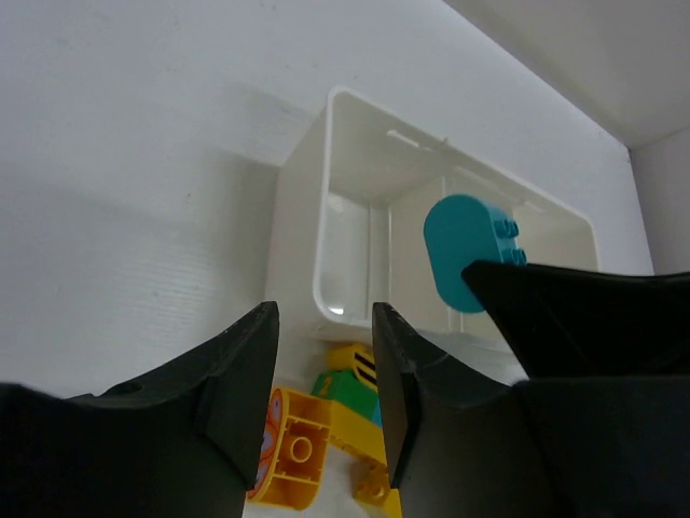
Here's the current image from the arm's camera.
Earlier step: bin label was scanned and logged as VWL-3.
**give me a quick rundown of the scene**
A white rectangular bin sits on a pale surface, with a teal toy brick in front of its opening next to a black pointed part on the right. Yellow, orange and green toy bricks lie near the bin, partly behind two black gripper fingers at the bottom of the frame.

**How far is the teal brick at (466, 251) to the yellow brick at (289, 459) in cm? A rough figure will do.**
Just about 15 centimeters.

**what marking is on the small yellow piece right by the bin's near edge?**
Dark stripes

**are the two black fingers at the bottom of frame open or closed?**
Open

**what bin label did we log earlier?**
VWL-3

**What's the z-distance of the yellow brick at (289, 459) from the camera in cm? A rough figure will do.**
23 centimeters, roughly.

**What is the distance between the camera and the teal brick at (466, 251) in cm? A rough figure will do.**
Depth: 22 centimeters.

**Please report the distance between the lens and the spot at (575, 260). [cm] A rough figure will do.**
40 centimeters or so.

